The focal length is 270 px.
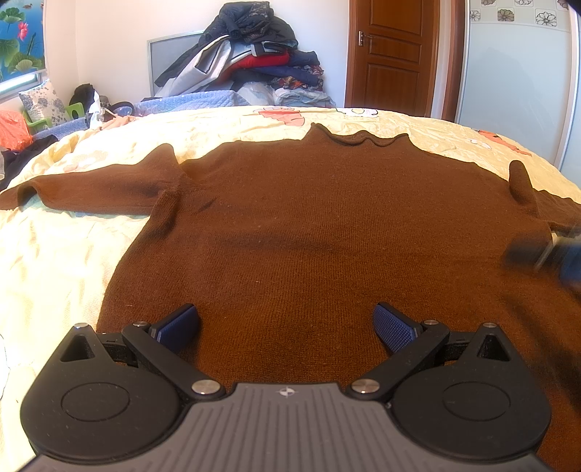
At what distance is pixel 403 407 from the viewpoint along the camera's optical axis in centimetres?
5.0

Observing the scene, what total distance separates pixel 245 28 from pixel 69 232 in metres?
1.914

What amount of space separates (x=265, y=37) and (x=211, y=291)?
1.944 metres

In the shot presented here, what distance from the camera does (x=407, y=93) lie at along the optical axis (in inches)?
84.20

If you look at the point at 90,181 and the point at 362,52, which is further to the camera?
the point at 362,52

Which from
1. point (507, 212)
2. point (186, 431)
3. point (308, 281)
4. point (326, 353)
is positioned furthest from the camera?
point (507, 212)

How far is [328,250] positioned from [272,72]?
6.345 feet

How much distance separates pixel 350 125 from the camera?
469 mm

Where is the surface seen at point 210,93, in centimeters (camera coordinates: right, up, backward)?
(-26.9, 52.4, -82.3)

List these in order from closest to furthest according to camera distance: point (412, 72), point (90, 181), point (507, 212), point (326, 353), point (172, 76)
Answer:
1. point (326, 353)
2. point (507, 212)
3. point (90, 181)
4. point (172, 76)
5. point (412, 72)

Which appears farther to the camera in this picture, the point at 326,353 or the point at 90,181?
the point at 90,181

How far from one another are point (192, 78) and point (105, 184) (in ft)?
5.279

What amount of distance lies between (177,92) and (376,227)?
1928 millimetres

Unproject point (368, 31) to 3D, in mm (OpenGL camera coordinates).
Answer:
(710, 1878, -1788)

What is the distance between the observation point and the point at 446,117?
1.281 meters

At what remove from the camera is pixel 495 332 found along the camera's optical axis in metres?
0.072

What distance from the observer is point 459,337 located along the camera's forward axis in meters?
0.081

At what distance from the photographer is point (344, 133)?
0.432 m

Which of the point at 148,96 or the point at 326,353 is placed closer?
the point at 326,353

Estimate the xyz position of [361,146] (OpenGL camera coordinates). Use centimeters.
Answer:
(10.7, 14.2, -36.9)

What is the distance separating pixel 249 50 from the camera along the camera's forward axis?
1.499m

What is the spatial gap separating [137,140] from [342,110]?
18.25 inches

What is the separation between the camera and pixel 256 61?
5.094 ft
